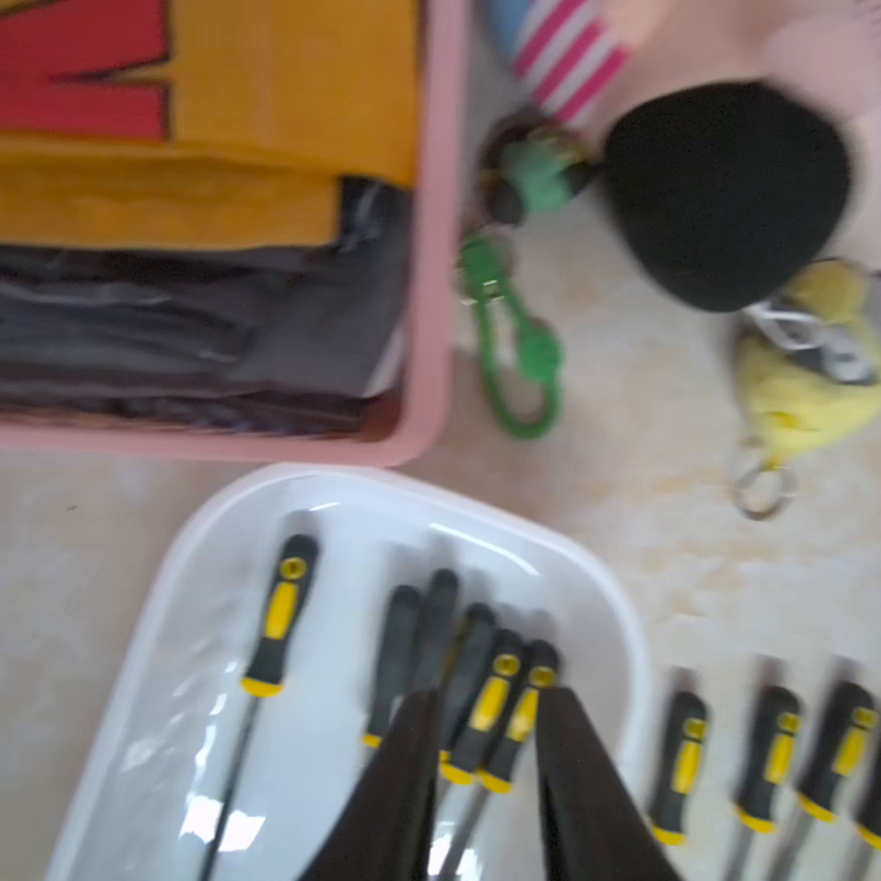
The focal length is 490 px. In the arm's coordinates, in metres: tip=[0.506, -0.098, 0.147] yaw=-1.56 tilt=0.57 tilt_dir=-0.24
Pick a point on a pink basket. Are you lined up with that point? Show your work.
Pink basket: pixel (446, 41)
Where the gripper would land: (441, 584)
Gap right in the image: about -0.003 m
Gap up in the image: about 0.168 m
Image right, in the arm's axes = (cos(yaw), sin(yaw)) = (cos(-1.56), sin(-1.56)) = (0.011, -1.000)
Image up, in the arm's axes = (-sin(yaw), cos(yaw)) = (1.000, 0.011)
Move = gap right * image right + gap up * image up = -0.003 * (0.011, -1.000) + 0.168 * (1.000, 0.011) = (0.168, 0.005) m
Goal = tip + move = (0.506, -0.098) + (0.168, 0.005) = (0.674, -0.093) m
Length of the move = sqrt(0.168^2 + 0.005^2) = 0.168 m
Lined up (within 0.02 m)? 0.168 >= 0.02, so no
